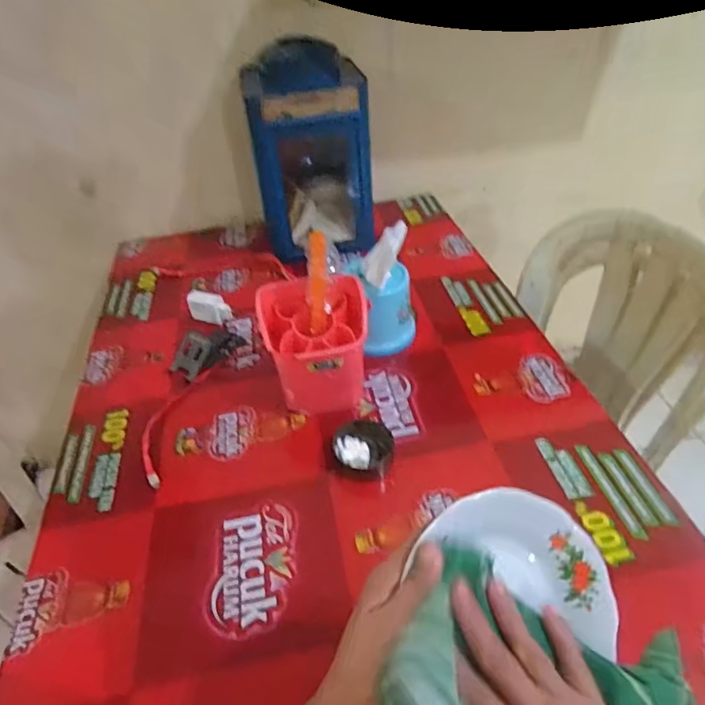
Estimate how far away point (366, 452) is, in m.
0.72
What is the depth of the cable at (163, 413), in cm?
82.4
